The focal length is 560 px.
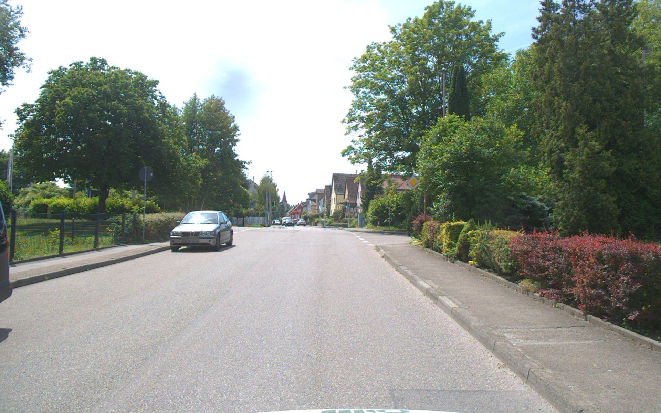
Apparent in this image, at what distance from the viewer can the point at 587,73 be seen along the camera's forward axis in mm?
22921

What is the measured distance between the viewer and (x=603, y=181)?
20537 mm

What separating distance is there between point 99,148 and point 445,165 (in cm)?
2234

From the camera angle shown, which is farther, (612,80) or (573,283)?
(612,80)

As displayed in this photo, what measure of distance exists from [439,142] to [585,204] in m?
6.73

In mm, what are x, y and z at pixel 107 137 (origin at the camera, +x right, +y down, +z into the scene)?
(-13223, -3624, 32141)

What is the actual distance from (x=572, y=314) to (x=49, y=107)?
33151 millimetres

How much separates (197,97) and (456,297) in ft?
201

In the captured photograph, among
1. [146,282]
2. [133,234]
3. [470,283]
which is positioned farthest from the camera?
[133,234]

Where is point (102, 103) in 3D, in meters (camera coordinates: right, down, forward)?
(-12.75, -5.20, 30.41)

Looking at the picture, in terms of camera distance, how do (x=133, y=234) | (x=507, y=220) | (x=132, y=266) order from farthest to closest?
(x=133, y=234), (x=507, y=220), (x=132, y=266)

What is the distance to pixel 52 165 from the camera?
32368mm

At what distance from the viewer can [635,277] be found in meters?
6.26

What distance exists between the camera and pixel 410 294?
1000cm

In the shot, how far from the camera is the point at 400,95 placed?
4327 centimetres

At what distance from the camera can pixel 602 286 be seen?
22.6 feet

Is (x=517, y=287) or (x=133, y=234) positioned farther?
(x=133, y=234)

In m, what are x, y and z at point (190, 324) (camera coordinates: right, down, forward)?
(-1.90, 1.51, 7.29)

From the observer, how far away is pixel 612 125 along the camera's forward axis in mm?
22784

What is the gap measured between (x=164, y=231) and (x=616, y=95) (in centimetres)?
2083

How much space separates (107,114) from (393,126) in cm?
2093

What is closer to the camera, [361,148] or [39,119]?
[39,119]

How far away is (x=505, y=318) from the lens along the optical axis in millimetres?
7139
